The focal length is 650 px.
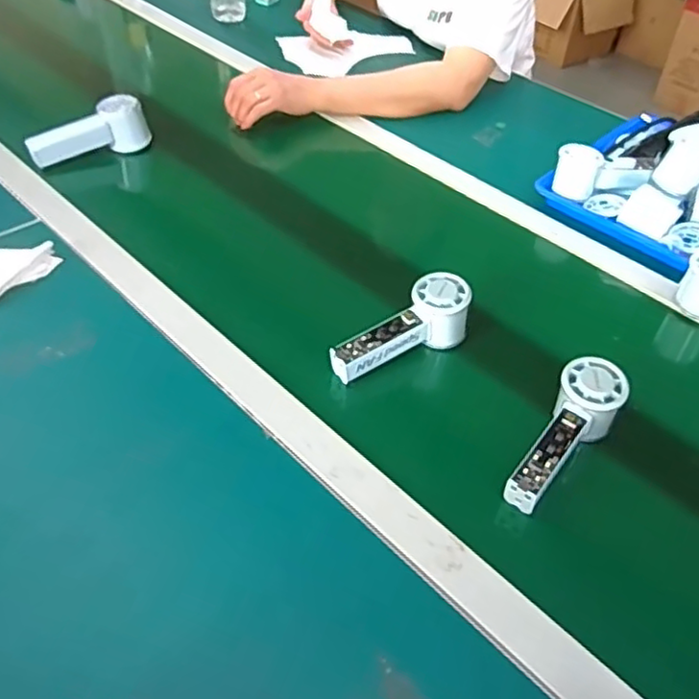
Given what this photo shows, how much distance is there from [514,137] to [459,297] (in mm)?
465

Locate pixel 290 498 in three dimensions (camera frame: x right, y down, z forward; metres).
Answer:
(-0.046, 0.120, 0.535)

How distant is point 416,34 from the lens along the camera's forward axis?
1199mm

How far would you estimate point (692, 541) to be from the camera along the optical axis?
90.0 cm

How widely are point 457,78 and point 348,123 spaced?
0.18m

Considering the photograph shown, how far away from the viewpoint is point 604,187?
831 mm

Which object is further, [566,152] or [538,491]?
[566,152]

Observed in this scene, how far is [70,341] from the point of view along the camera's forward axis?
657 millimetres

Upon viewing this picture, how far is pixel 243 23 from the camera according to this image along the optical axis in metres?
1.29

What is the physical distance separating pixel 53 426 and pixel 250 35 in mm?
988

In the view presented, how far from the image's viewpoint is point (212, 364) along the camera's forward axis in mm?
636

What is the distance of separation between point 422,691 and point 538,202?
0.65 m

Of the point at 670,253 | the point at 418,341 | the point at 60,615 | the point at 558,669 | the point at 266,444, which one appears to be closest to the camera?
the point at 558,669

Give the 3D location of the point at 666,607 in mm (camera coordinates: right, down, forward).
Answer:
(472, 380, 930)

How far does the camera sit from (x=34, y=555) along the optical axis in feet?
1.69

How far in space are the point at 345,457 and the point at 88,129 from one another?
23.94 inches

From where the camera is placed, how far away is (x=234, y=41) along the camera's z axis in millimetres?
1295

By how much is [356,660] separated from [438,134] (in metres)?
0.77

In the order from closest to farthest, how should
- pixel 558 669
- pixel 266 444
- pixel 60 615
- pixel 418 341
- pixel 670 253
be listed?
1. pixel 558 669
2. pixel 60 615
3. pixel 266 444
4. pixel 418 341
5. pixel 670 253

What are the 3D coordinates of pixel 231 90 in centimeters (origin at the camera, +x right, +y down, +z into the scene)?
(-16.8, -37.9, 94.9)

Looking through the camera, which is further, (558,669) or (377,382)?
(377,382)

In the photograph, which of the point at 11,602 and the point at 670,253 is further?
the point at 670,253

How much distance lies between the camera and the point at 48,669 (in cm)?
46.4
